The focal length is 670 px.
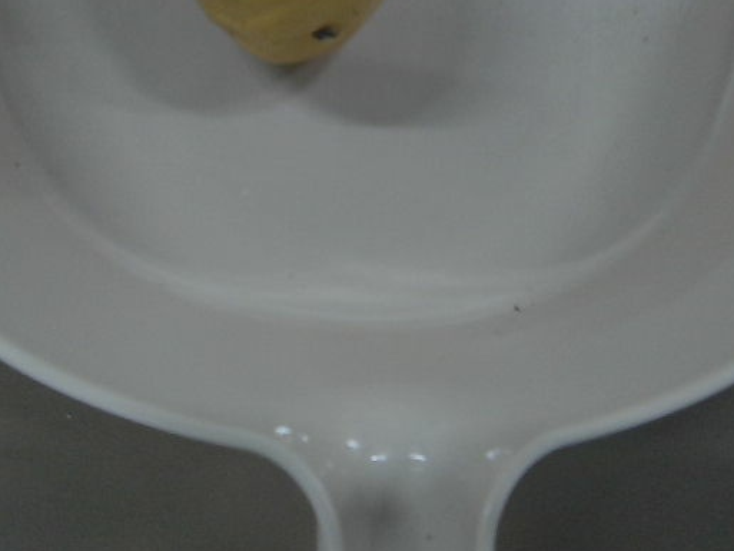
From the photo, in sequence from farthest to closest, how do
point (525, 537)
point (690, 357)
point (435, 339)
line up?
point (525, 537), point (435, 339), point (690, 357)

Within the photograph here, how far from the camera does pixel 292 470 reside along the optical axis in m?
0.12

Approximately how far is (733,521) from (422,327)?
121 millimetres

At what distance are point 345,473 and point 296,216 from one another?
74mm

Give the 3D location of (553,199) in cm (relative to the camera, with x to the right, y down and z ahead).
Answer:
(4.9, -2.0, 17.9)

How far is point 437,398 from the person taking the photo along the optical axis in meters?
0.14

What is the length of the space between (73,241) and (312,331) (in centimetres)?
6.2

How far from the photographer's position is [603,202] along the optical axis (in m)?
0.18

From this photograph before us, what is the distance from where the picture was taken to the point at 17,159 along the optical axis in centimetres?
16.0

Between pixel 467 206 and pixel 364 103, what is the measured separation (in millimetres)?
38

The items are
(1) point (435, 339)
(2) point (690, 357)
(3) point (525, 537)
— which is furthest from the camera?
(3) point (525, 537)

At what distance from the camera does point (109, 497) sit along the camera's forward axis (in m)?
0.18

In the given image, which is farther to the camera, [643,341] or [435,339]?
[435,339]

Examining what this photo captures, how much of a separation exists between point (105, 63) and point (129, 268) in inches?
2.08

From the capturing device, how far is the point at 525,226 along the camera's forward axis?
17.8cm

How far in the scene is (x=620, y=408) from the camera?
0.402ft

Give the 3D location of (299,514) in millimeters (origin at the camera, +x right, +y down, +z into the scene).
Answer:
(-19, 67, 187)

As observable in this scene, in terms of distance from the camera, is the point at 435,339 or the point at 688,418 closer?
the point at 435,339

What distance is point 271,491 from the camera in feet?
0.61

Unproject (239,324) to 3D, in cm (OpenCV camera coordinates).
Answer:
(-3.1, 1.2, 16.0)

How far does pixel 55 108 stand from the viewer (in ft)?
0.54

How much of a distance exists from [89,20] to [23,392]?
3.87 inches

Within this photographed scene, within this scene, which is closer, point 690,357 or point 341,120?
point 690,357
